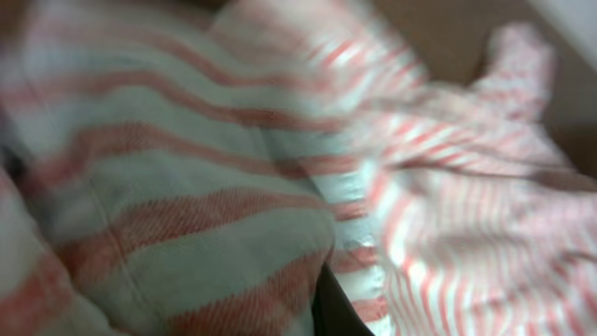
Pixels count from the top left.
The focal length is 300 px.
Input: What distance separates the point at (409,25) from the camera?
Output: 30.2 centimetres from the camera.
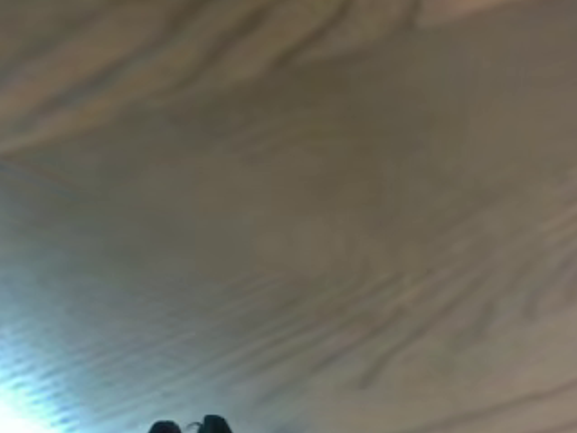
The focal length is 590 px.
Input: What distance separates the point at (237,33) from the camera?
Output: 28.2 centimetres from the camera.
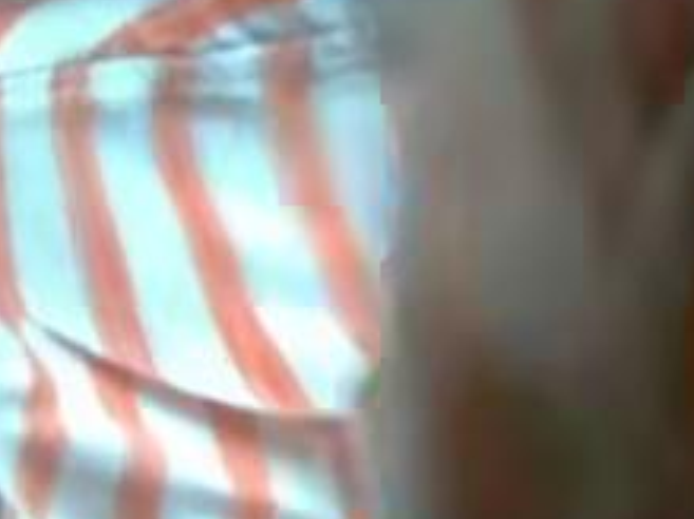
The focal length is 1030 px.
Input: What distance separates the point at (255,299) from the camera?
Output: 20.1 centimetres from the camera.
